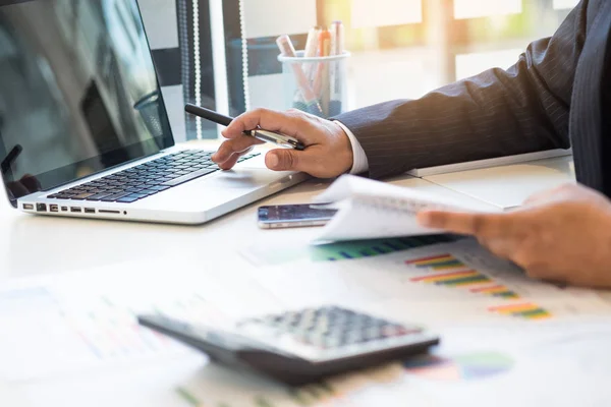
Input: Quick one: depth of the laptop keyboard? In m, please. No need to be exact.
Output: 1.4 m.
Input: Depth estimate for the pen holder cup, please. In m, please. No need to be exact.
Output: 1.7 m.
Input: Estimate depth: the black pen located at (253, 133). In m, please. No need to be exact.
Output: 1.4 m.
Input: Can you see whether the white paper document located at (378, 210) or the black calculator is farther from the camera?
Output: The white paper document.
Input: Let me check the distance from the laptop keyboard located at (147, 178) to the black calculator located at (301, 341). In m, please. No need to be exact.
Output: 0.5 m.
Input: Quick one: pixel (539, 91) nearer the lens than pixel (443, 41)?
Output: Yes.
Input: How far does pixel (84, 33) lie from the point of view of this shot? In m, please. No need to be exact.
Output: 1.4 m.
Input: distance from camera to pixel (49, 26)? In m, please. No need to be exact.
Output: 1.4 m.
